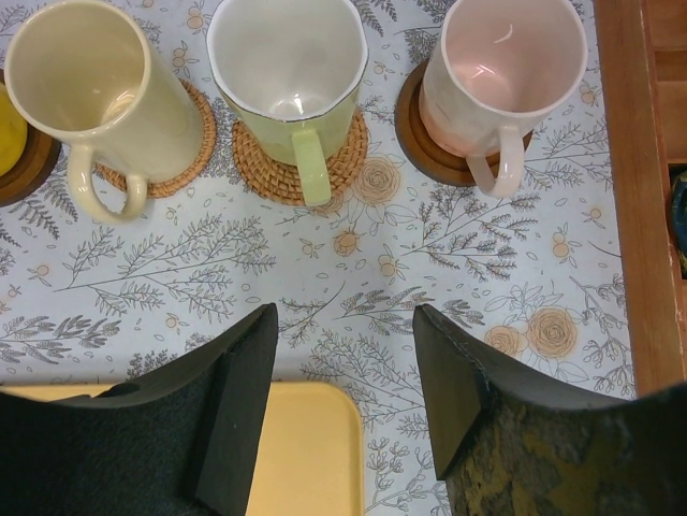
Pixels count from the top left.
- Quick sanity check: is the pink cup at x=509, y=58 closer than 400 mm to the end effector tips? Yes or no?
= yes
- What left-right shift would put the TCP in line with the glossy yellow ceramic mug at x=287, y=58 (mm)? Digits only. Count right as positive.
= -41
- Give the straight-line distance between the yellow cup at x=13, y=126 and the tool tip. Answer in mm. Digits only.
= 306
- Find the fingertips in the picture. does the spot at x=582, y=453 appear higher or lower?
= lower
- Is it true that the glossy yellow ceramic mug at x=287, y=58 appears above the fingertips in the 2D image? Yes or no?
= yes
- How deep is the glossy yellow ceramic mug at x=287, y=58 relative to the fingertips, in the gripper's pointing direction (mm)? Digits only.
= 208
